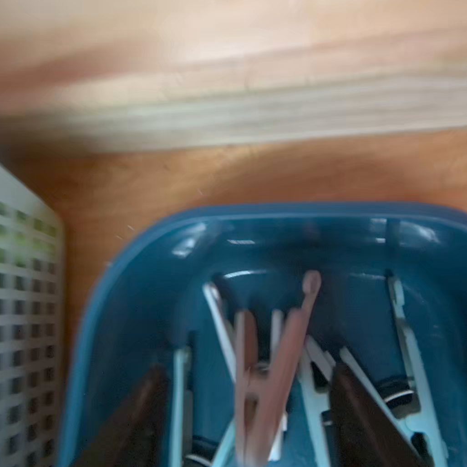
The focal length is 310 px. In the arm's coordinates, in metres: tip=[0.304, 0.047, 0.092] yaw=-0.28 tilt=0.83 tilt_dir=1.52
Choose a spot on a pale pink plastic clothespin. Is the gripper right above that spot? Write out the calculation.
Pale pink plastic clothespin: pixel (260, 390)
Going straight down, the gripper lands at: (275, 363)
Offset right in the image ≈ -0.007 m
Offset up in the image ≈ -0.010 m
Image right, in the arm's axes = (cos(yaw), sin(yaw)) = (cos(-0.28), sin(-0.28)) = (0.961, -0.276)
Image up, in the arm's axes = (-sin(yaw), cos(yaw)) = (0.276, 0.961)
Move = offset right × image right + offset up × image up = -0.007 × (0.961, -0.276) + (-0.010) × (0.276, 0.961) = (-0.009, -0.008) m
New position = tip + move = (0.304, 0.047) + (-0.009, -0.008) = (0.295, 0.039) m
Length of the move = √((-0.009)² + (-0.008)²) = 0.012 m
Lined up (within 0.02 m)? 0.012 < 0.02, so yes
